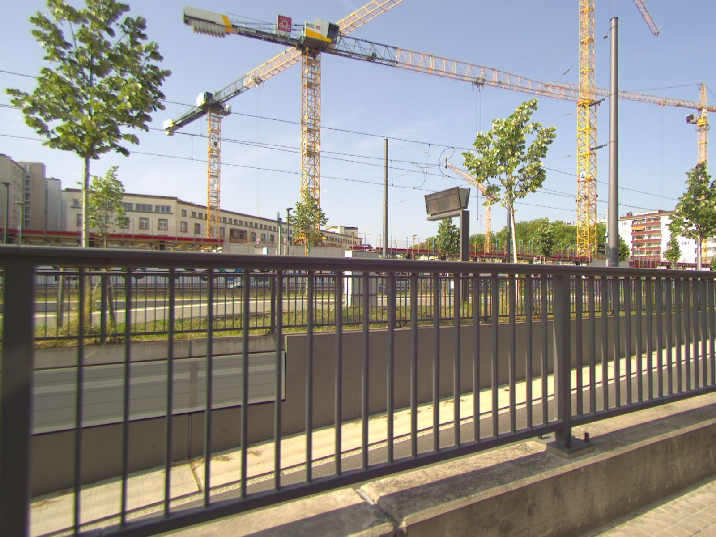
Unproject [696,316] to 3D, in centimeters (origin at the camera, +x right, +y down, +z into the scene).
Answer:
(261, 36, 327)

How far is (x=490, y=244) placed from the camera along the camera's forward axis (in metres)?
59.0

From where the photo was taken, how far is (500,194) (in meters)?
12.1

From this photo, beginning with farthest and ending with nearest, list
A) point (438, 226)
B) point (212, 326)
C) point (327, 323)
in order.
point (438, 226), point (327, 323), point (212, 326)

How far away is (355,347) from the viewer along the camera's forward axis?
8137mm

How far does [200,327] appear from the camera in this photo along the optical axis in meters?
8.29

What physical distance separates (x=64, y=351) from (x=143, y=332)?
0.98 meters

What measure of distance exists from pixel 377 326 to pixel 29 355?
5.30 metres

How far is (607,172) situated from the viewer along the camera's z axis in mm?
14568

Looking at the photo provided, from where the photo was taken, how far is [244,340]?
285 inches

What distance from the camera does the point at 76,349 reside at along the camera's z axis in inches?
246

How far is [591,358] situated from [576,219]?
7032 cm

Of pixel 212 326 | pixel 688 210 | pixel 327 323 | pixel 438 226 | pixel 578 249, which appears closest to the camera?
pixel 212 326

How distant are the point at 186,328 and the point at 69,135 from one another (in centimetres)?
364

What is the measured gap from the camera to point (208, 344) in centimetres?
698

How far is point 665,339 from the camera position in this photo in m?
2.95

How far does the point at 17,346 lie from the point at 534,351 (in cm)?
987

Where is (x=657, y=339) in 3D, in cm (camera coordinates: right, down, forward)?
(214, 49, 305)

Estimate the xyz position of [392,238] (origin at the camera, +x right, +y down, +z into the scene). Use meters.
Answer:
(4.04, -3.41, 51.63)

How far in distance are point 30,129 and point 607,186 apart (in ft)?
50.9

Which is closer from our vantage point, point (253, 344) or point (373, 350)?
point (253, 344)

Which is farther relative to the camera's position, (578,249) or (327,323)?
(578,249)
